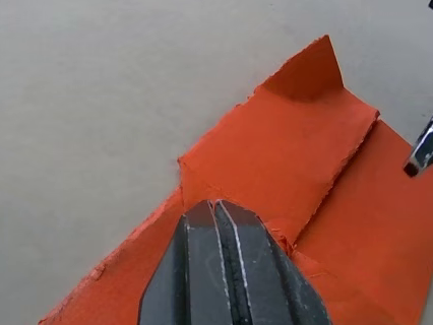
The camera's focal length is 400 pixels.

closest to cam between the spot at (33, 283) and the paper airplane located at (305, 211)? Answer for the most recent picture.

the spot at (33, 283)

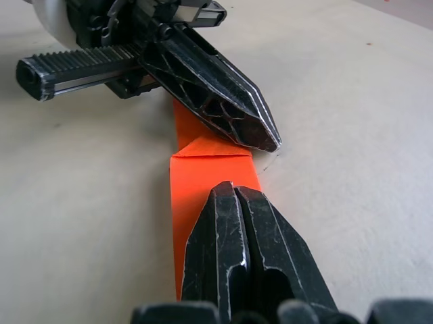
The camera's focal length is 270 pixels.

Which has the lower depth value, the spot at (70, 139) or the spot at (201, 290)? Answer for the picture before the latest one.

the spot at (201, 290)

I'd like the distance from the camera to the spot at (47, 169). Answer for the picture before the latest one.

about 113mm

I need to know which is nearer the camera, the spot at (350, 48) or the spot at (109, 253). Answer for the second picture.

the spot at (109, 253)

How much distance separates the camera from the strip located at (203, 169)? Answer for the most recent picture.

about 111mm

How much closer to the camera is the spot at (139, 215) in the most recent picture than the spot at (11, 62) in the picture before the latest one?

20mm

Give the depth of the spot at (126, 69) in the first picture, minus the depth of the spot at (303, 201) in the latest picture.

31mm

